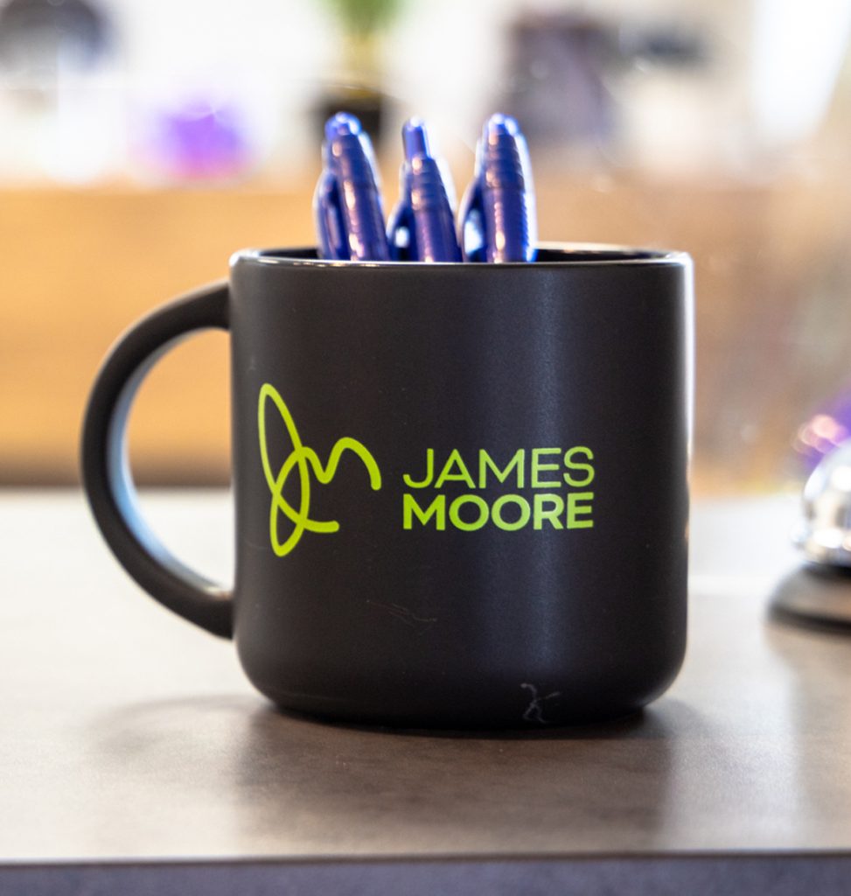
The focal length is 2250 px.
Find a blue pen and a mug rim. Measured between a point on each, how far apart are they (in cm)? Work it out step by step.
Blue pen: at (498, 197), depth: about 44.1 cm
Mug rim: at (546, 256), depth: about 48.3 cm
Difference across the image: about 1.4 cm
Depth difference = 48.3 - 44.1 = 4.2 cm
Straight-line distance = sqrt(difference across the image^2 + depth difference^2) = sqrt(1.4^2 + 4.2^2) = 4.4 cm
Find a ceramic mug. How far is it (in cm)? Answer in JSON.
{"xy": [436, 482], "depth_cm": 42.1}
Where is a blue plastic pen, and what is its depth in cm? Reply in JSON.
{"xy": [349, 196], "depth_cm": 44.5}
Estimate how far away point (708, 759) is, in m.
0.418
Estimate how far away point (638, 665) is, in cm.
43.5
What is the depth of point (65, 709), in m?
0.450
